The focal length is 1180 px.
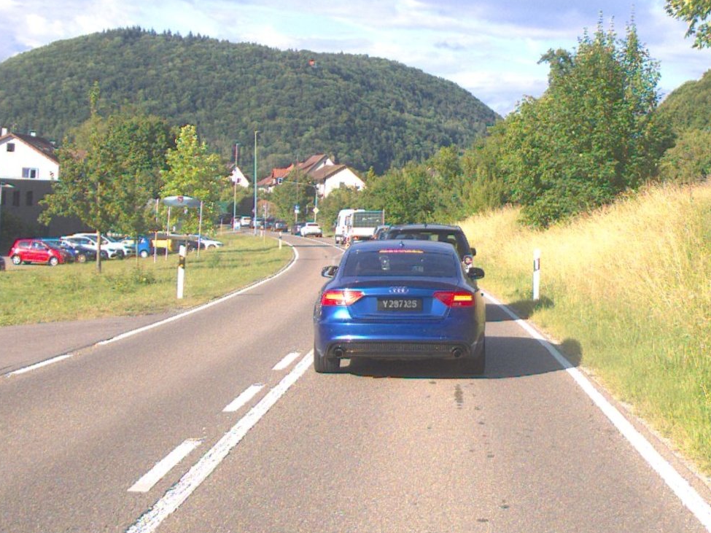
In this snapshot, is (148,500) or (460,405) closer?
(148,500)

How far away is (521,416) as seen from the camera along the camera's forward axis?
9638mm

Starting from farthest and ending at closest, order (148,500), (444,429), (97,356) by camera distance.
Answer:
(97,356) > (444,429) > (148,500)

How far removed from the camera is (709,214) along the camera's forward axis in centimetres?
3020

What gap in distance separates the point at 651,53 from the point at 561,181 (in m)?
6.09

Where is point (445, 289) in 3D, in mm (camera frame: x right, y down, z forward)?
(897, 213, 11728)

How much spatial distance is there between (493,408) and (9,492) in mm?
4467

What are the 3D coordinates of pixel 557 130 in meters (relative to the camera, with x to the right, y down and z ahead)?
(8.11, -5.21, 46.71)

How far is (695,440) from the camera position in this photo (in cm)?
825

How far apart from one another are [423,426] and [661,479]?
8.17 feet

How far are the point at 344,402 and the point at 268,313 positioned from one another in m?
11.4

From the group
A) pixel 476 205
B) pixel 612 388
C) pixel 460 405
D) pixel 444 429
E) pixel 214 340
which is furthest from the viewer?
pixel 476 205

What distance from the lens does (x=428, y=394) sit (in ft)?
36.4

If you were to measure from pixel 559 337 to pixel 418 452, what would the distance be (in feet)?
30.6

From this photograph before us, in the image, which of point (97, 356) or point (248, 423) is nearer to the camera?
point (248, 423)

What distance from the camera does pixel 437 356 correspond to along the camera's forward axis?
38.4 feet

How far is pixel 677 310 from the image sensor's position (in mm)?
16782

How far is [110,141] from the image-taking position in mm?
48410

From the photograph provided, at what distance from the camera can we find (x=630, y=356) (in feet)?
41.9

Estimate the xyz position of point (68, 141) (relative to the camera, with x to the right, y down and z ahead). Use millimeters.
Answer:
(-11531, -4876, 49328)

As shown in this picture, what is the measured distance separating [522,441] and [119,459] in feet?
9.12

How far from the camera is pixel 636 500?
21.8ft

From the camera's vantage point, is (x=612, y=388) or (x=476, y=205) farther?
(x=476, y=205)
